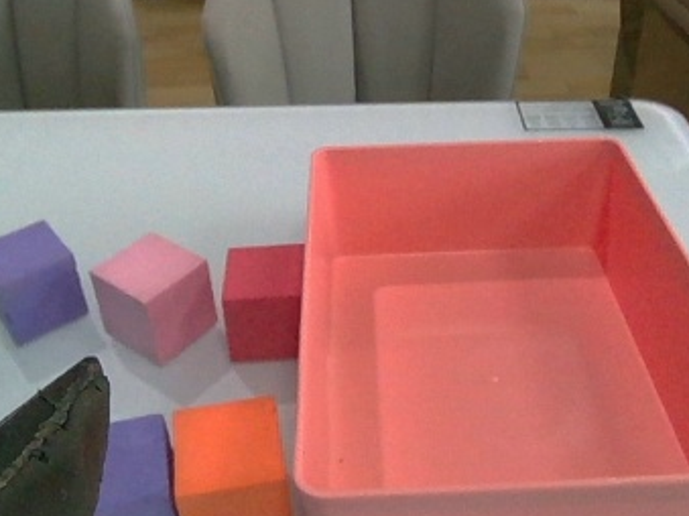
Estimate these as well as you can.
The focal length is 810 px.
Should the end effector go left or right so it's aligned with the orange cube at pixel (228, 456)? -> left
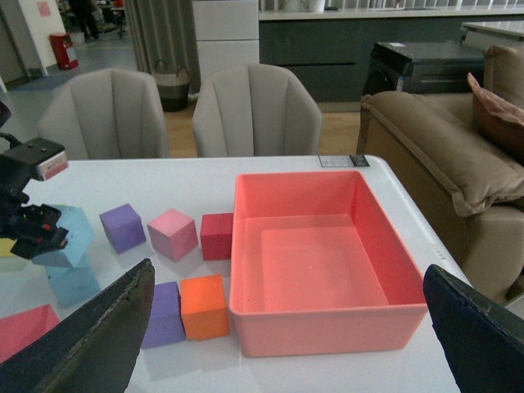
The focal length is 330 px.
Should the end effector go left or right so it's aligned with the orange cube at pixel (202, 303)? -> left
